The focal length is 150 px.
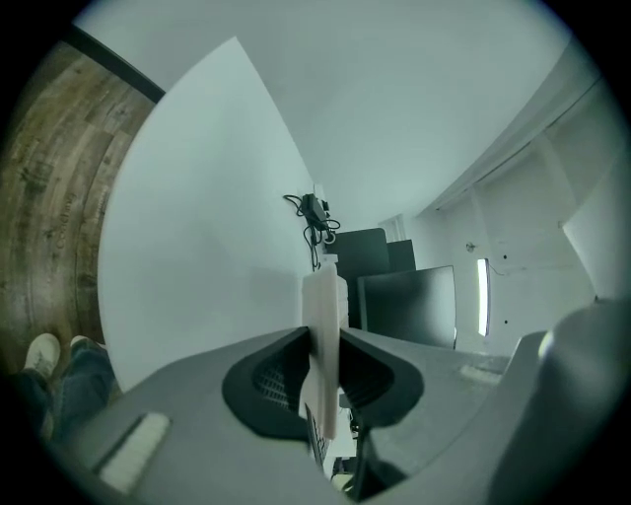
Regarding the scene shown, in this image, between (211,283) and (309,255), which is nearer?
(211,283)

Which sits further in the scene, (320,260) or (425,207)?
(425,207)

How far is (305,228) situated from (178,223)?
30.0 cm

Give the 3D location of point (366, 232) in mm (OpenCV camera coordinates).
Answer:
(188, -77, 537)

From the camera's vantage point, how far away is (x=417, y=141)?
0.901 meters

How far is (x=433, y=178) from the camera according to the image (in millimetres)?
1402

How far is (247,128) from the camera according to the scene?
14.8cm

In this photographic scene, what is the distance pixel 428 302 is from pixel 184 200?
0.523 m

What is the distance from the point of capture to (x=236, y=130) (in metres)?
0.127

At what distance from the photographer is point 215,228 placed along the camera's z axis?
107mm

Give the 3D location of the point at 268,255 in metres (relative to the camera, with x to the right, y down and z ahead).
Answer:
(-0.061, 0.004, 0.188)

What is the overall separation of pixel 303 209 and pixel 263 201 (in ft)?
0.544

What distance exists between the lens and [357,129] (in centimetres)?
82.9

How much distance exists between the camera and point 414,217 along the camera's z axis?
103.80 inches

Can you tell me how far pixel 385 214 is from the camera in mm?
2371

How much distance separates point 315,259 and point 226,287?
331 millimetres

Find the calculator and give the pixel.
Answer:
(320,335)

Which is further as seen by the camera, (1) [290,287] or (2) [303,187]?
(2) [303,187]
